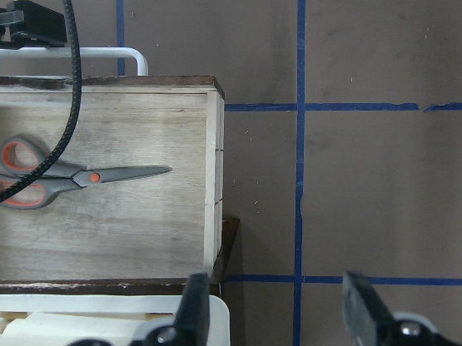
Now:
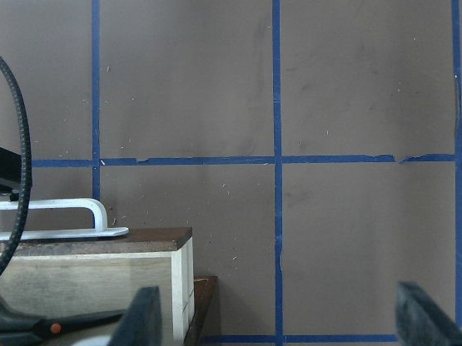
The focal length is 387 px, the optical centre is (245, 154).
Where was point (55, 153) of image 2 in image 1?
hidden
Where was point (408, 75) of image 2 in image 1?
[437, 21]
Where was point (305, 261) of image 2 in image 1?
[325, 207]
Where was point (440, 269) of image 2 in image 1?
[459, 216]
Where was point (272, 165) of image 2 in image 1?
[295, 113]
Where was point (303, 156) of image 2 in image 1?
[326, 104]
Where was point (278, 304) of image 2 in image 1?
[297, 247]
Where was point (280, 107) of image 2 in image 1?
[304, 54]
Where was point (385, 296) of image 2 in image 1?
[403, 242]
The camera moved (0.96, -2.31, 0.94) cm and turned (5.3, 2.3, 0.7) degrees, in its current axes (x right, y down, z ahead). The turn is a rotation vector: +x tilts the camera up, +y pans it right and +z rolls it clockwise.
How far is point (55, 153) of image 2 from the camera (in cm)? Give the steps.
Match in image 1: hidden, so can't triangulate
Estimated depth: about 52.1 cm
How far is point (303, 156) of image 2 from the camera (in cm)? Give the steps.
Match in image 1: (326, 104)
Lens distortion: small
With the camera's turn undone = (326, 104) rotated by (-5.3, -2.3, -0.7) degrees = (309, 139)
Shift in y = 139 - 156 = -17 px
Pixels from centre = 139 - 154 = -15 px
Depth = (focal length * move down - pixels from centre * move ahead) / shift = (387 * (-2.31) - (-15) * 0.94) / (-17) = (-893.97 - (-14.1)) / (-17) = -879.87 / (-17) = 51.8 cm
